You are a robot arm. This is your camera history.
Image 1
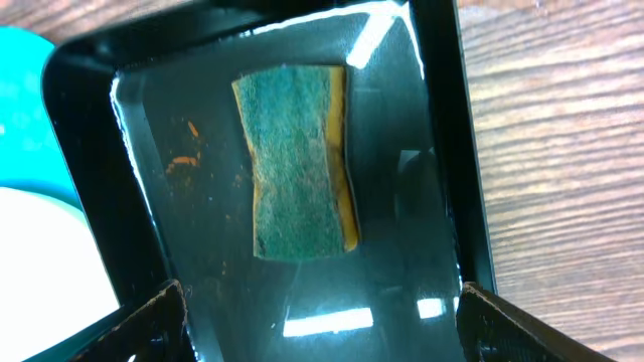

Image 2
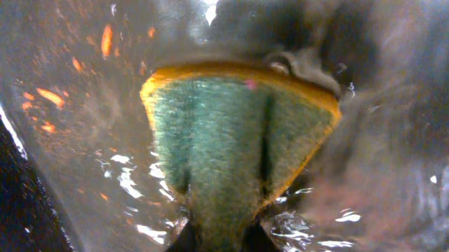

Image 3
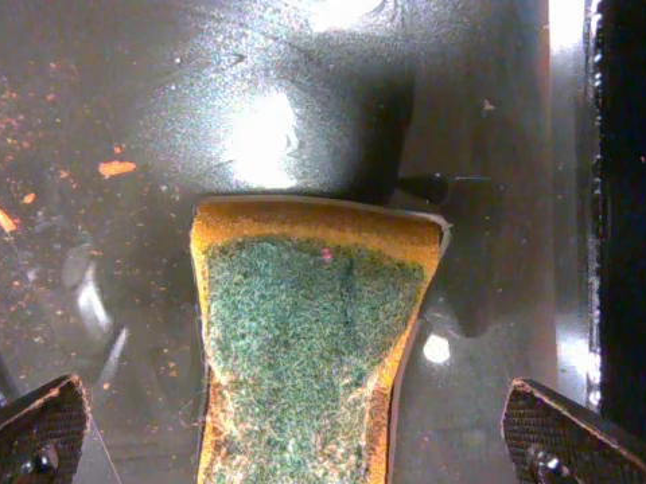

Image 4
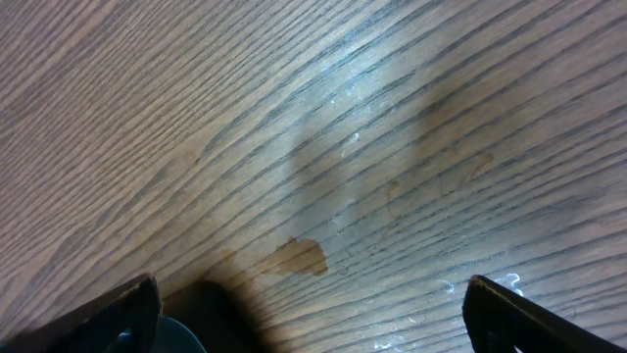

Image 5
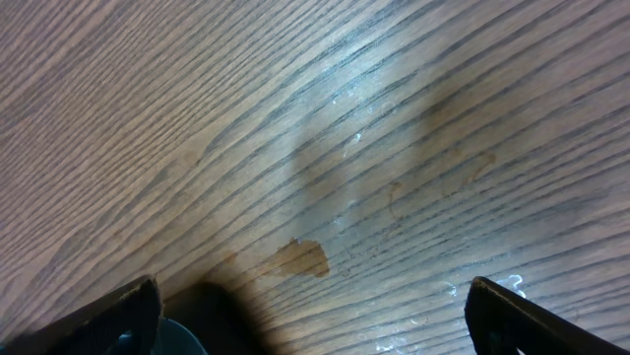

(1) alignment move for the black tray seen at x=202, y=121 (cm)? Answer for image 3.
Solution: Jog 2.2 cm left and 5.3 cm up.
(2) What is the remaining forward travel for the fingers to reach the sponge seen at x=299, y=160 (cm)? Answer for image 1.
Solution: 7.5 cm in the pointing direction.
